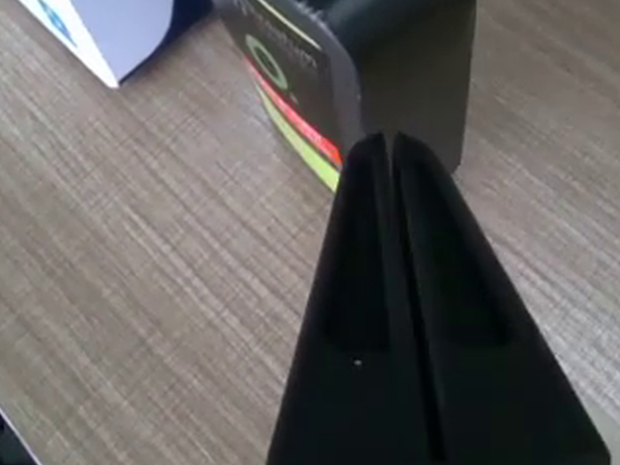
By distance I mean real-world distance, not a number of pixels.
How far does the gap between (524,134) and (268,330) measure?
0.336 feet

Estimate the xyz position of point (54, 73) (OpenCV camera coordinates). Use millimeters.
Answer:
(-95, -59, 239)

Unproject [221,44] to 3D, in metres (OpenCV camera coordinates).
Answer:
(-0.032, -0.069, 0.233)

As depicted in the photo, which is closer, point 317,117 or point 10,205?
point 317,117

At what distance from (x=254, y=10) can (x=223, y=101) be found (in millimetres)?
100

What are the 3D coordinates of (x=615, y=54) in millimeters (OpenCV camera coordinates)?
(103, -60, 210)

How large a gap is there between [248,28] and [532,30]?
0.401ft

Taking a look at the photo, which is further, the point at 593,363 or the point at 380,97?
the point at 593,363

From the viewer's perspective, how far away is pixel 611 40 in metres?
0.212

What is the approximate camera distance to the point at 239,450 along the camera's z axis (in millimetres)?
186

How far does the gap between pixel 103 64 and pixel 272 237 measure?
0.082 m

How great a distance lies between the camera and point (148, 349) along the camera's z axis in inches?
7.85

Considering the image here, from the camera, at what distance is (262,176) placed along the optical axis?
0.213m

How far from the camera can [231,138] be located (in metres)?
0.220

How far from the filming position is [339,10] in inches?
4.31

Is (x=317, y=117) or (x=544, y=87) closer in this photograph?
(x=317, y=117)

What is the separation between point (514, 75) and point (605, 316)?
0.084m

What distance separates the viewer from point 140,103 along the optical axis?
22.9cm

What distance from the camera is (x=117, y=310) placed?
20.5 cm

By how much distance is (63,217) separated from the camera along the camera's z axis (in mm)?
219

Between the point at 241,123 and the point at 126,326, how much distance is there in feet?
0.249
